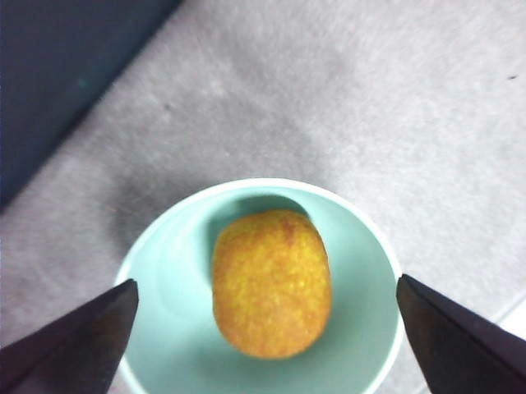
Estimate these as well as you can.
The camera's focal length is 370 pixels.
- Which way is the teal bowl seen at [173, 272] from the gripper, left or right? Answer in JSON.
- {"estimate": "left"}
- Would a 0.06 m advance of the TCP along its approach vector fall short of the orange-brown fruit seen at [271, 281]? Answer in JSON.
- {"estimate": false}
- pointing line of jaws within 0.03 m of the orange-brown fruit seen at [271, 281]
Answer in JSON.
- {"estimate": true}
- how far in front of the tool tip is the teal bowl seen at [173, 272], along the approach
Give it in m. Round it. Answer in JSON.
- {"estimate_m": 0.06}
